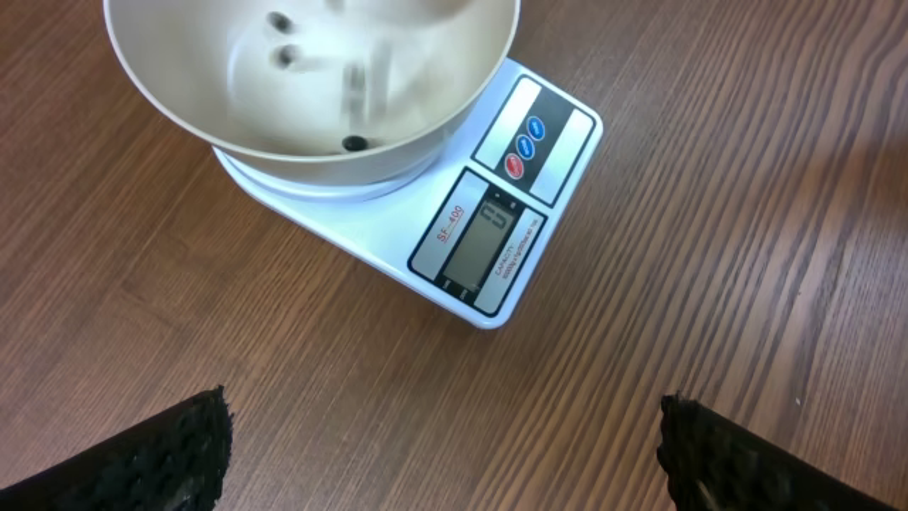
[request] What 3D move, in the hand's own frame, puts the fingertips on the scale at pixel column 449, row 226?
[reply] Left 0.3 centimetres, down 2.4 centimetres, forward 16.4 centimetres
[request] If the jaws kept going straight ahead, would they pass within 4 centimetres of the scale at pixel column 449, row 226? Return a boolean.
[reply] True
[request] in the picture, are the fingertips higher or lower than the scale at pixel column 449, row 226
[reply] Lower
